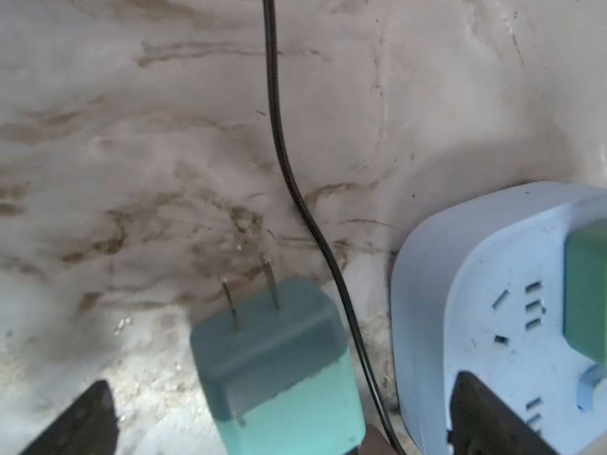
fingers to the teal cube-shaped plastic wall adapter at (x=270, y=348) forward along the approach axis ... 0.7 centimetres
